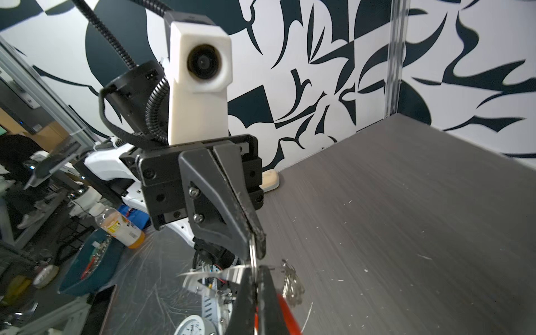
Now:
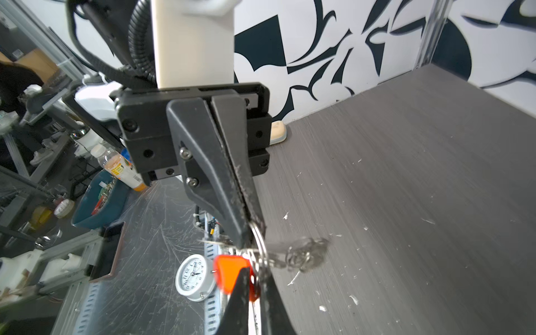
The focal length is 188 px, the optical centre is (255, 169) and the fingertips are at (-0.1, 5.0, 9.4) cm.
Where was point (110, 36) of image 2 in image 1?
[128, 113]
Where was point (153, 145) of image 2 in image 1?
[164, 190]
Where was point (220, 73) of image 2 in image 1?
[218, 131]
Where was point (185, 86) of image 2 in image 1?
[191, 141]
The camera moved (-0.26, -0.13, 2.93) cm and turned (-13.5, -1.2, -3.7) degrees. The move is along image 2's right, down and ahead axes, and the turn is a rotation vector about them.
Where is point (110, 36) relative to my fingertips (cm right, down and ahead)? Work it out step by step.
In image 1: (128, 113)
Lens distortion: small, but non-square pixels can throw off triangulation
Depth: about 14.2 cm
Right of the camera: about -11.0 cm
Down from the camera: about -9.4 cm
From the fingertips = (right, down, depth) - fingertips = (-11.0, -9.4, 14.2) - (-0.1, 5.0, 9.4) = (-10.9, -14.4, 4.8) cm
Between the fingers? no
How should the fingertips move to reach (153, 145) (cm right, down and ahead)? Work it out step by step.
In image 1: (164, 190)
Lens distortion: small
Without the rotation = (164, 190) rotated by (13.5, 1.2, 3.7) degrees = (169, 140)
Disparity in x = 169 - 153 = 16 px
Pixels from centre = 169 - 255 = -86 px
Depth = (focal length * move right - pixels from centre * move ahead) / disparity = (188 * (-0.26) - (-86) * 2.93) / 16 = (-48.88 - (-251.98)) / 16 = 203.1 / 16 = 12.7 cm
Right of the camera = (x - centre x) * depth / focal length = (153 - 255) * 12.7 / 188 = -6.9 cm
Down from the camera = (y - centre y) * depth / focal length = (145 - 169) * 12.7 / 188 = -1.6 cm
From the fingertips = (right, down, depth) - fingertips = (-6.9, -1.6, 12.7) - (-0.1, 5.0, 9.4) = (-6.8, -6.6, 3.3) cm
Between the fingers? no
